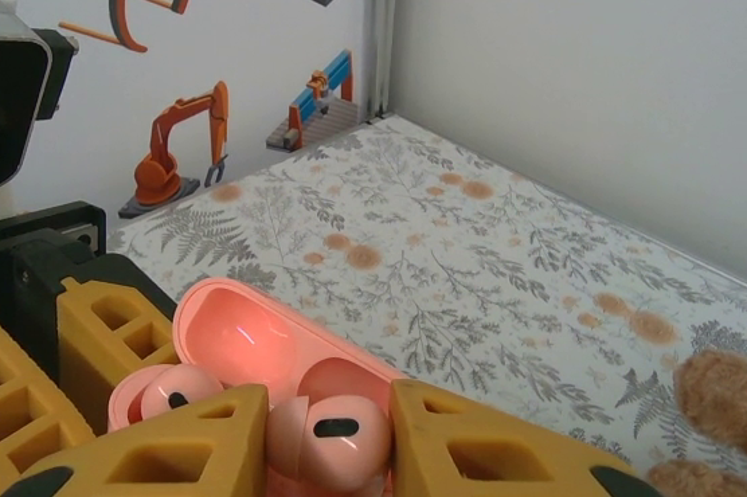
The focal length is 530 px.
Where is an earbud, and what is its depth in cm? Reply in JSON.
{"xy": [324, 423], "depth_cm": 8.3}
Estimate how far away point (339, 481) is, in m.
0.080
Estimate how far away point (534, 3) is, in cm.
68.0
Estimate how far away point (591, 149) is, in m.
0.695
